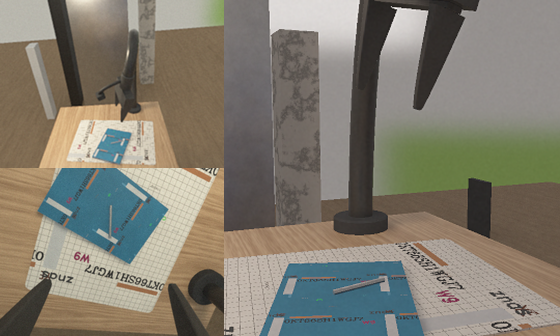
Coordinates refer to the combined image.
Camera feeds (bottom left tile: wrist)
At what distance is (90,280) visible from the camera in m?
0.354

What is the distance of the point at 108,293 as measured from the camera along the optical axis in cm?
37.0

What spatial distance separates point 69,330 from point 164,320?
119.2 centimetres

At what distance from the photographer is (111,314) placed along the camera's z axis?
1.292 feet

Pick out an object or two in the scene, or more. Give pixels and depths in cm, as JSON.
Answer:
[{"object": "book", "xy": [92, 199], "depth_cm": 29.0}]

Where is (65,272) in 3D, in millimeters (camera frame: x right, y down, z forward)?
(-94, 41, 340)

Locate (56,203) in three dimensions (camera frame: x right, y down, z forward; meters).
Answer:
(-0.096, -0.083, 0.285)

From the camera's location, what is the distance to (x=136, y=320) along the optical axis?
411mm

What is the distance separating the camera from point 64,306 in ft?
1.211

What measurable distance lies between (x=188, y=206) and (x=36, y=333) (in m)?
1.487

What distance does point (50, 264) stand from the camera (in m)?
0.330

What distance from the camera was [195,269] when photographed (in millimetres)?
385

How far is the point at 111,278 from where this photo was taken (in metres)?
0.359
